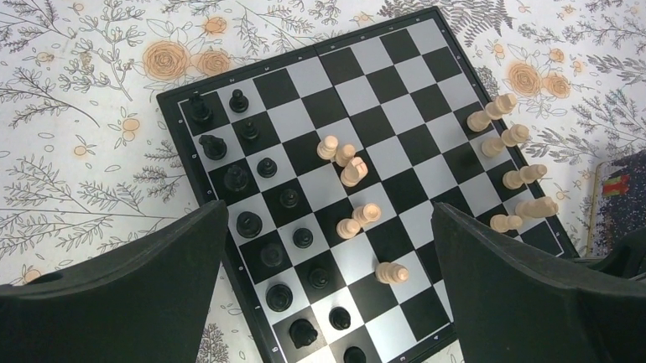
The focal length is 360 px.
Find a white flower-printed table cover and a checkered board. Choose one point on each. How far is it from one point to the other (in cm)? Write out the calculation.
White flower-printed table cover: at (103, 31), depth ≈ 31.4 cm
Checkered board: at (377, 88), depth ≈ 33.0 cm
Gap across the image ≈ 24.7 cm
Depth gap = 33.0 - 31.4 = 1.6 cm
Total distance = √(gap across the image² + depth gap²) = √(24.7² + 1.6²) = 24.8 cm
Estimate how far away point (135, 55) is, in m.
0.31
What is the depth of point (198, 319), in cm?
11.8
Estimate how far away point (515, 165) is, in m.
0.34
